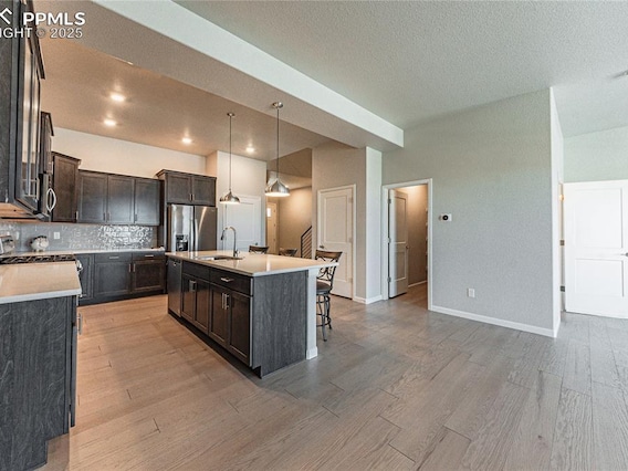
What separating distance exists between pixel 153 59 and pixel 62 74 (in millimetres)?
1641

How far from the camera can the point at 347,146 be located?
502 cm

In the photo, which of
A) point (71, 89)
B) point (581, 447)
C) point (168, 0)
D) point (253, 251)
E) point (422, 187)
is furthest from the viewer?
point (422, 187)

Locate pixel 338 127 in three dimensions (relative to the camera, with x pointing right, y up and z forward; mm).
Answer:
(321, 1458, 3799)

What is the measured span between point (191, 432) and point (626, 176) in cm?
659

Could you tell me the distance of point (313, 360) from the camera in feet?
8.54

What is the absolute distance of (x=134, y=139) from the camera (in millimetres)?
5090

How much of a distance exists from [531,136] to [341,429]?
3.88m

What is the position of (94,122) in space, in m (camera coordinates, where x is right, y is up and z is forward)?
(-3.47, 1.79, 4.23)

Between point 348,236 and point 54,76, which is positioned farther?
point 348,236

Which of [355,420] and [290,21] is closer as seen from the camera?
[355,420]

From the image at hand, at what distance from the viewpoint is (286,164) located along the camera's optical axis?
7.21 m

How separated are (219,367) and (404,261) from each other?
14.1ft

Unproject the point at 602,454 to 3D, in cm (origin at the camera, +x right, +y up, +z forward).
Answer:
(156, -120, 160)

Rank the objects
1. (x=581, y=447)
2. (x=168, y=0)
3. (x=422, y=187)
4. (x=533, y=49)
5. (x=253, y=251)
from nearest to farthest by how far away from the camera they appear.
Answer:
1. (x=581, y=447)
2. (x=168, y=0)
3. (x=533, y=49)
4. (x=253, y=251)
5. (x=422, y=187)

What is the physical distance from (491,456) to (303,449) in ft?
3.35

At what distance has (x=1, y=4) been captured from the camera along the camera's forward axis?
1.23 m

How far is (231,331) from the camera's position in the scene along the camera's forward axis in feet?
8.10

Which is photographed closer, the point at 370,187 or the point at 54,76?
the point at 54,76

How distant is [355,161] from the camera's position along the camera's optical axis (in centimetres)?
490

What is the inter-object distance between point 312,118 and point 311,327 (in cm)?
248

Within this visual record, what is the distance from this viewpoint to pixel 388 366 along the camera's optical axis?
2.54 metres

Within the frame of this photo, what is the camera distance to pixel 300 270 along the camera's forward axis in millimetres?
2530
